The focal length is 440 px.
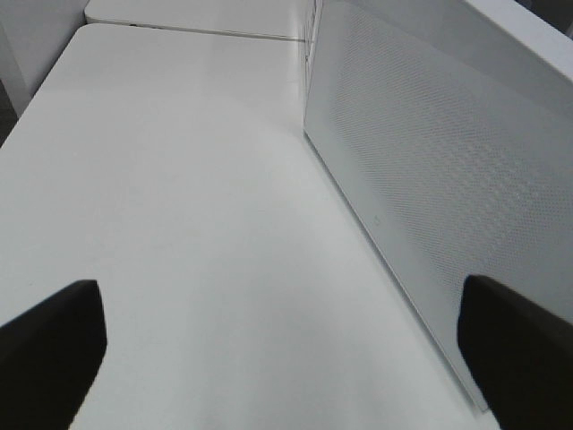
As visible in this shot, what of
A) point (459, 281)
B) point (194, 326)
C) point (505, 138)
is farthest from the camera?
point (194, 326)

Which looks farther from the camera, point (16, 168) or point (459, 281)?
point (16, 168)

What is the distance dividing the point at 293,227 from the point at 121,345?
190 millimetres

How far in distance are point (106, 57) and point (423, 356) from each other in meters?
0.575

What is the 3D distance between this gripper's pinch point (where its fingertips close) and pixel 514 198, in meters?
0.198

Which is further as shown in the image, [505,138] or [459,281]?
[459,281]

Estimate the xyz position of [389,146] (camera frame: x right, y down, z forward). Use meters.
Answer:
(0.089, -0.042, 0.378)

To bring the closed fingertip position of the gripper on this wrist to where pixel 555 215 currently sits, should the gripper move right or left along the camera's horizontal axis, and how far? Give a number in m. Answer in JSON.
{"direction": "right", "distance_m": 0.145}

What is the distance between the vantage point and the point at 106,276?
15.79 inches

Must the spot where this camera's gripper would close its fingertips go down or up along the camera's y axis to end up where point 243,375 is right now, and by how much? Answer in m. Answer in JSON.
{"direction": "down", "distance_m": 0.110}

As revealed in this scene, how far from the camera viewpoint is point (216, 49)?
2.242 ft

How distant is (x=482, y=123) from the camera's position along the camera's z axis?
0.897 feet

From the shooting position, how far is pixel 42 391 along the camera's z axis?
0.300 feet

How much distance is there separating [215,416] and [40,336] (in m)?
0.272

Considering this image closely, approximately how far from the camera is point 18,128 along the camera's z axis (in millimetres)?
532

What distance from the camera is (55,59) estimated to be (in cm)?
66.3

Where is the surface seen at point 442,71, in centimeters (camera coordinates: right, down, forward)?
(10.5, -8.3, 29.6)

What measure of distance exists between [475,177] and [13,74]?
568 mm

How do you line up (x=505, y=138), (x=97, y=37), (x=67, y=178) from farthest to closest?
1. (x=97, y=37)
2. (x=67, y=178)
3. (x=505, y=138)

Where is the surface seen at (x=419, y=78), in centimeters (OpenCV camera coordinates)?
(9.7, -8.5, 32.1)

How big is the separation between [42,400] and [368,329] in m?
0.324

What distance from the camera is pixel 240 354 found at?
0.360 meters

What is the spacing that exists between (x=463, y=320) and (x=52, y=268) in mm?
385

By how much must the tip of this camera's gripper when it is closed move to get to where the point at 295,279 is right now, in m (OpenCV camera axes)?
(0.010, 0.047, 0.290)

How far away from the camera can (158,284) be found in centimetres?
39.9

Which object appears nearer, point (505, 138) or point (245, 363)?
point (505, 138)

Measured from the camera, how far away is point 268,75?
0.643 metres
